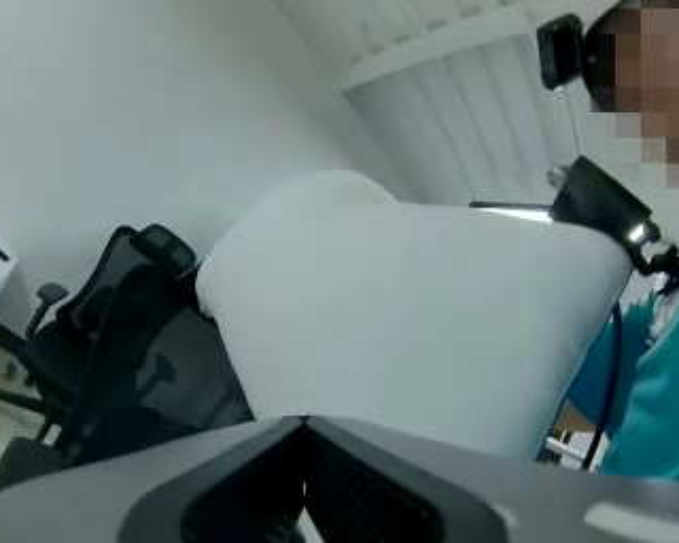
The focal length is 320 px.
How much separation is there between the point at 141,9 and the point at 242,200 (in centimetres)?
128.3

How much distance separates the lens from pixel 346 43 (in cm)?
197.1

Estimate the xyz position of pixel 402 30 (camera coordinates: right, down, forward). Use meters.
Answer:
(0.403, -1.460, 1.680)

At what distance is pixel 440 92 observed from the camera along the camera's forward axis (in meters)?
1.929

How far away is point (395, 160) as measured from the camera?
8.652 feet

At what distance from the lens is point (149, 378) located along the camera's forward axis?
0.602 m

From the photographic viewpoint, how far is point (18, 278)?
1164 millimetres

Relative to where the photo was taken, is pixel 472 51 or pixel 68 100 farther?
pixel 472 51

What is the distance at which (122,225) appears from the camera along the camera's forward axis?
4.467 ft

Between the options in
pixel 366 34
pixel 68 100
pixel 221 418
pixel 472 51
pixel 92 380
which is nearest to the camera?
pixel 92 380

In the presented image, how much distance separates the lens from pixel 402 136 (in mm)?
2514

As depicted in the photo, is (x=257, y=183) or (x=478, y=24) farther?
(x=257, y=183)

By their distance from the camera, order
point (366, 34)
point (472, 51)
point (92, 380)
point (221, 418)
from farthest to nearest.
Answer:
point (366, 34) > point (472, 51) > point (221, 418) > point (92, 380)

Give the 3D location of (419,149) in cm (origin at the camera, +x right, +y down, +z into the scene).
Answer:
(65.8, -99.4, 251.2)

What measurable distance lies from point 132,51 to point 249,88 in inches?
28.09

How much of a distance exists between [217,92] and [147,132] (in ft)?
1.581

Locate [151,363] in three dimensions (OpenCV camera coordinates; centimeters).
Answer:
(-39.8, 19.9, 60.5)

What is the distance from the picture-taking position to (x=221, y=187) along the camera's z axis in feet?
5.844

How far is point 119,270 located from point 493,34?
206.8 cm

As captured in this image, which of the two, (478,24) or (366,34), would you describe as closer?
(478,24)

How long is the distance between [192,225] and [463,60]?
1854 millimetres

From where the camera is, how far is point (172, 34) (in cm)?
143.2

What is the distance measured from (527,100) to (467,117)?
1.418 ft
